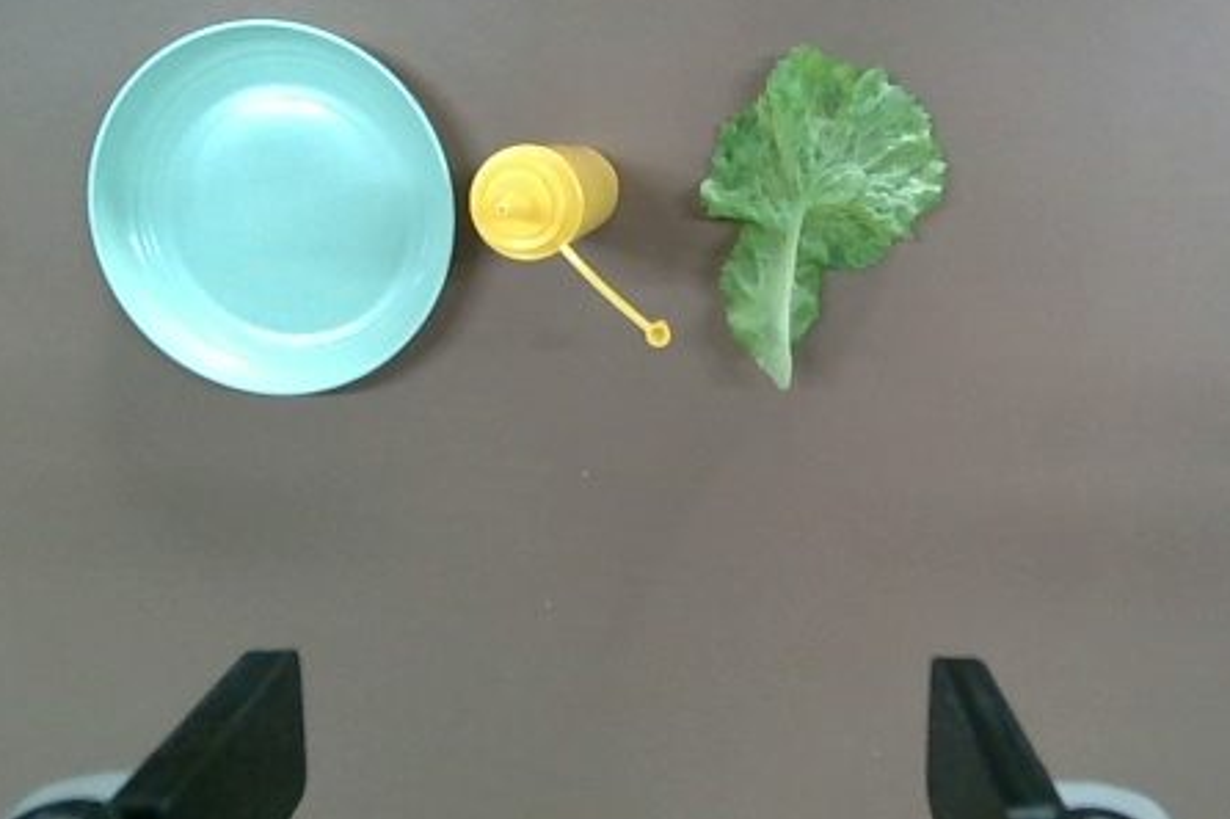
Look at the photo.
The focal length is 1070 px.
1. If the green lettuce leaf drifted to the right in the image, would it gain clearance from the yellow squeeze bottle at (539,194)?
yes
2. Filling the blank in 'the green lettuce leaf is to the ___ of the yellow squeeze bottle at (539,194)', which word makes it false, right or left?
left
